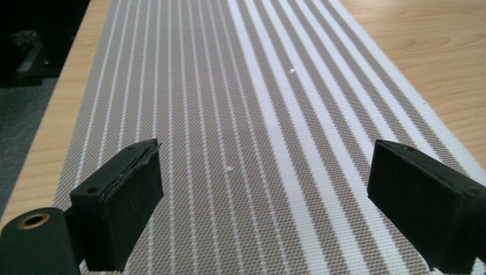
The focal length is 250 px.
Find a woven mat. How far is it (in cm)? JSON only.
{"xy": [241, 115], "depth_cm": 20.7}
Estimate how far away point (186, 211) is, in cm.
15.8
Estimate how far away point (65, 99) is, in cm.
21.4
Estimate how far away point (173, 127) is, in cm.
19.8
